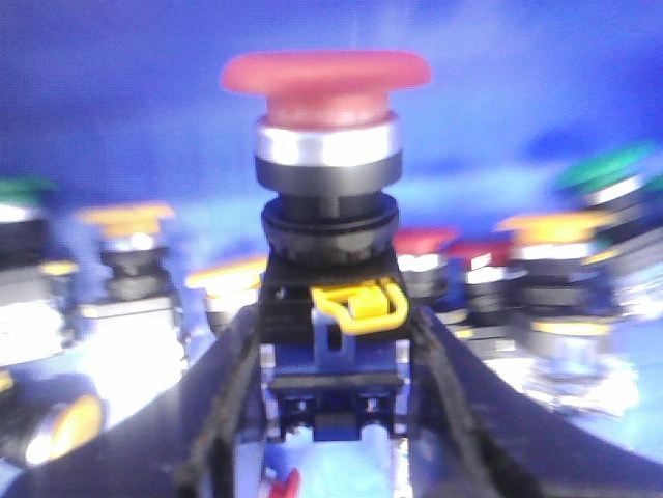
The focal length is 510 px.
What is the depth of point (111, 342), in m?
0.223
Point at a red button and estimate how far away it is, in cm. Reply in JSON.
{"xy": [314, 88], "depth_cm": 10.1}
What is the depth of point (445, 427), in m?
0.090
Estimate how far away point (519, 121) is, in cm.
25.7
